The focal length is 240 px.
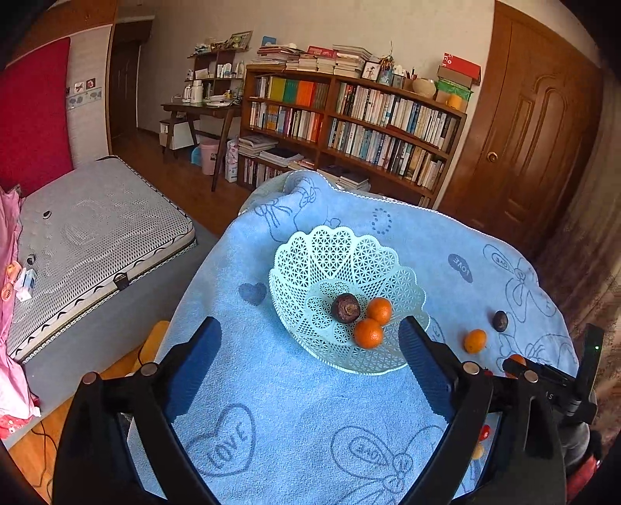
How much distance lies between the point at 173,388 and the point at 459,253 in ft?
1.918

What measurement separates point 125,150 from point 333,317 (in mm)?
4063

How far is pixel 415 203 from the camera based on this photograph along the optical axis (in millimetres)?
1400

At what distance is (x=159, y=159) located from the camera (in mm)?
2431

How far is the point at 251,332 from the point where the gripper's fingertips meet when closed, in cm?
12.5

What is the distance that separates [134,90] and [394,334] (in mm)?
5903

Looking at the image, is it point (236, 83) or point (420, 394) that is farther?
point (236, 83)

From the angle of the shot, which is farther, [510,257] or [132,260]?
[132,260]

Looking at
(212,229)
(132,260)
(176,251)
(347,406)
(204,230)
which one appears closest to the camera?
(347,406)

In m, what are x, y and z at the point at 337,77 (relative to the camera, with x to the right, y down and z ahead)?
(0.181, -1.095, 1.170)

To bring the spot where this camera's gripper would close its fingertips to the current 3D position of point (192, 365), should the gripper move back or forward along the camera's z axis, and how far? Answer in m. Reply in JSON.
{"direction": "back", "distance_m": 0.049}

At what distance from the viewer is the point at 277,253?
0.939 feet

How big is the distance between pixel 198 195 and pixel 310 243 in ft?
6.363

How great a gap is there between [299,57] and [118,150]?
3.240 metres

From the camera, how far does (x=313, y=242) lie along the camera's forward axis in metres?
0.341

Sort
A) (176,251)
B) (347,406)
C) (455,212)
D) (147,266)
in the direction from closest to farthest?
(347,406) < (147,266) < (176,251) < (455,212)

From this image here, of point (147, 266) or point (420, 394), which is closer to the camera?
point (420, 394)

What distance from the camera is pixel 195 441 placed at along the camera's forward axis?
141 mm

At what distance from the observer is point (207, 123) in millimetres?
2395

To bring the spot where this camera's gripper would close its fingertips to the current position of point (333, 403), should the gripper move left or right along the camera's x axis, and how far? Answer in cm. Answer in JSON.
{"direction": "right", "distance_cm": 2.9}

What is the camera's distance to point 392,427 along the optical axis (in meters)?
0.210

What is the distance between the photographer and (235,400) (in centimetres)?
18.0

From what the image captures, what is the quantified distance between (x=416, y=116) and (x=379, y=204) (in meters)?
0.996

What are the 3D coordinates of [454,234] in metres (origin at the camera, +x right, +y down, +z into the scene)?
(0.370, -0.051, 0.522)

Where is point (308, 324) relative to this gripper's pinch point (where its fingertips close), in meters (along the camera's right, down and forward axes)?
(0.001, 0.054, 0.162)

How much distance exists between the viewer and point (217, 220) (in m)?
1.707

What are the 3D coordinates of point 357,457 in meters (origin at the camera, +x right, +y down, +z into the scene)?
(0.051, 0.212, 0.179)
